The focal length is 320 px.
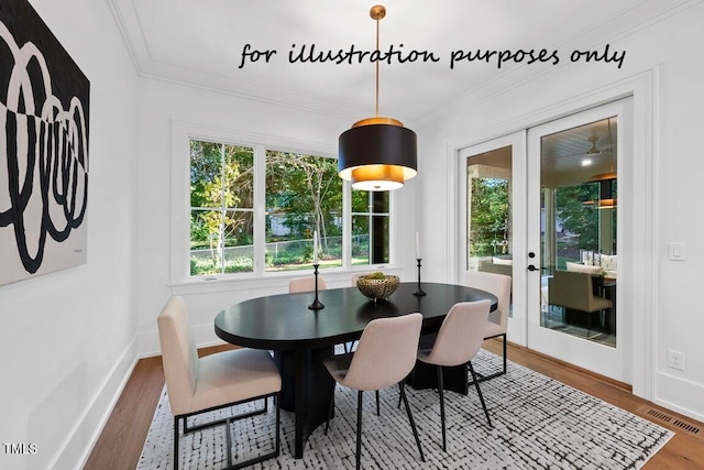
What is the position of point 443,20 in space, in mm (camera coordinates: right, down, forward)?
(697, -1627, 2455)

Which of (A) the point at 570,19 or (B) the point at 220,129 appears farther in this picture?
(B) the point at 220,129

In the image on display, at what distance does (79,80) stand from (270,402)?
88.7 inches

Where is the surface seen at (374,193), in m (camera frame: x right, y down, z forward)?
(0.32, -0.59, 4.56)

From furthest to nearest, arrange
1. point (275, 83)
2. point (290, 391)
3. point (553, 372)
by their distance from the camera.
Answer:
point (275, 83), point (553, 372), point (290, 391)

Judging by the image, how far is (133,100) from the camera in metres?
2.93

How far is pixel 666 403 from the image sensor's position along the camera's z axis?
2.20 m

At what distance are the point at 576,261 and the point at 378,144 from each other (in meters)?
2.19

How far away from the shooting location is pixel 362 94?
12.2ft

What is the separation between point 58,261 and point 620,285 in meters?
3.58

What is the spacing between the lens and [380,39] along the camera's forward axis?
2701mm

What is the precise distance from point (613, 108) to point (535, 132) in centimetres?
67

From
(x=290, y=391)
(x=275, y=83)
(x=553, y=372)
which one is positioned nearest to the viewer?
(x=290, y=391)

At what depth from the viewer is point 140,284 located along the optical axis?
3.08m

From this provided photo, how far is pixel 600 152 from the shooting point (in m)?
2.70

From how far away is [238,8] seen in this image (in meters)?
2.33

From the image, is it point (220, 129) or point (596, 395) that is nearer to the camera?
point (596, 395)

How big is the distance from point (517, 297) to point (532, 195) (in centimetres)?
106

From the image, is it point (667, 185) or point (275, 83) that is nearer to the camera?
point (667, 185)

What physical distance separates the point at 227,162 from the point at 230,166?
6 centimetres

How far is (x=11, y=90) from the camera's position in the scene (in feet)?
3.57

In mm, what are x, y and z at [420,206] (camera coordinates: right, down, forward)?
(979, -407, 4605)

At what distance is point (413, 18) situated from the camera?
2.42 meters
